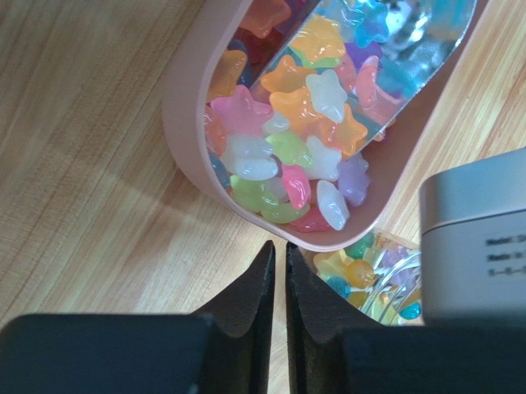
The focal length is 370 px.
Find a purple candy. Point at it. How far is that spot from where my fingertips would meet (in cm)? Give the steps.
Where the fingertips would meet: at (280, 251), depth ≈ 14.9 cm
Purple candy: at (360, 54), depth ≈ 14.2 cm
Forward = object depth - fingertip depth = 14.2 - 14.9 = -0.7 cm
Right of the fingertips ≈ 3.1 cm
Down from the fingertips ≈ -7.8 cm
Distance = √(forward² + right² + down²) = √((-0.7)² + 3.1² + (-7.8)²) = 8.4 cm
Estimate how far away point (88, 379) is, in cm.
3.0
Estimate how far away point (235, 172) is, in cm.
13.0
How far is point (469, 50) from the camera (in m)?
0.244
